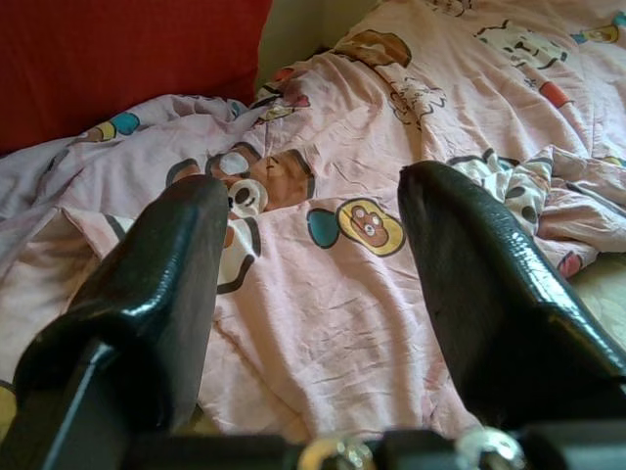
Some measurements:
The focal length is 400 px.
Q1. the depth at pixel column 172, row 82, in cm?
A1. 59.4 centimetres

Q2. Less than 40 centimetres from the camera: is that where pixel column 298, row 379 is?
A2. yes

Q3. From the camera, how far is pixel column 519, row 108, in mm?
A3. 661 millimetres

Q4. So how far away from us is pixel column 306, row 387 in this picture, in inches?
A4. 12.9 inches

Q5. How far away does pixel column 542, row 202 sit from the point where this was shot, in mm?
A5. 455 millimetres

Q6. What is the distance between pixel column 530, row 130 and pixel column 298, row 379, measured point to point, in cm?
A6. 54.3 centimetres

